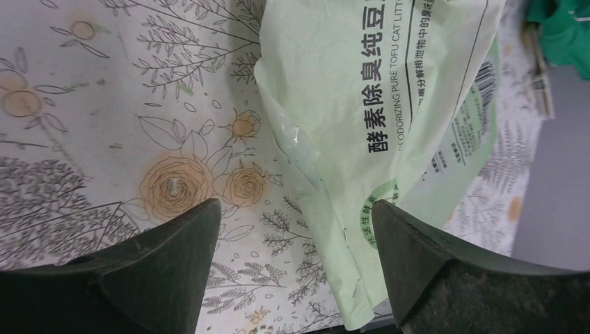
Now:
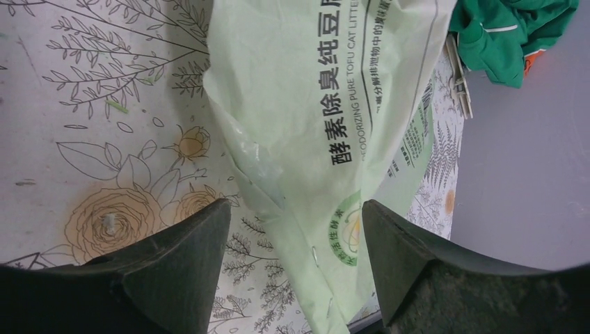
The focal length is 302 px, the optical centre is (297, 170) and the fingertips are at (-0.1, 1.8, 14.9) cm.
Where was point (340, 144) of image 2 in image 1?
[378, 133]
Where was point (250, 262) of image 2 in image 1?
[289, 238]
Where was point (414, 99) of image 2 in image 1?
[459, 93]
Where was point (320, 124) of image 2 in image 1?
[359, 113]
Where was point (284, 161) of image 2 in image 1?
[322, 145]
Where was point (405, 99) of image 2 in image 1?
[451, 92]
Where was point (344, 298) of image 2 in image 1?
[371, 282]
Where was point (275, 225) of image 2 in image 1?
[310, 204]
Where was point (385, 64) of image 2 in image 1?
[431, 56]
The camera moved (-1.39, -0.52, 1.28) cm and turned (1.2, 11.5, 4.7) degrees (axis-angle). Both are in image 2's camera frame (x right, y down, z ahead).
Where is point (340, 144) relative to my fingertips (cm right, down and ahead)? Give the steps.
In image 1: (378, 133)
Lens distortion: small
Corrected for the turn = (378, 133) rotated by (-1.2, -11.5, -4.7) degrees = (313, 137)
Shift in x = 313 - 340 = -27 px
Pixels from centre = 313 - 297 = 16 px
Depth = (focal length * move right - pixels from centre * move ahead) / shift = (302 * (-1.39) - 16 * 1.28) / (-27) = (-419.78 - 20.48) / (-27) = -440.26 / (-27) = 16.3 cm
Right of the camera = (x - centre x) * depth / focal length = (340 - 297) * 16.3 / 302 = 2.3 cm
Down from the camera = (y - centre y) * depth / focal length = (144 - 170) * 16.3 / 302 = -1.4 cm
From the fingertips = (right, down, depth) - fingertips = (2.3, -1.4, 16.3) - (-0.1, 1.8, 14.9) = (2.4, -3.2, 1.4) cm
Would the fingertips close on that exact spot? no
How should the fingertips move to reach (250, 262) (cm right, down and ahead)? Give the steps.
In image 1: (289, 238)
Lens distortion: small
Corrected for the turn = (289, 238) rotated by (-1.2, -11.5, -4.7) degrees = (233, 249)
Shift in x = 233 - 250 = -17 px
Pixels from centre = 233 - 297 = -64 px
Depth = (focal length * move right - pixels from centre * move ahead) / shift = (302 * (-1.39) - (-64) * 1.28) / (-17) = (-419.78 - (-81.92)) / (-17) = -337.86 / (-17) = 19.9 cm
Right of the camera = (x - centre x) * depth / focal length = (250 - 297) * 19.9 / 302 = -3.1 cm
Down from the camera = (y - centre y) * depth / focal length = (262 - 170) * 19.9 / 302 = 6.1 cm
From the fingertips = (right, down, depth) - fingertips = (-3.1, 6.1, 19.9) - (-0.1, 1.8, 14.9) = (-3.0, 4.3, 5.0) cm
Would the fingertips close on that exact spot? no
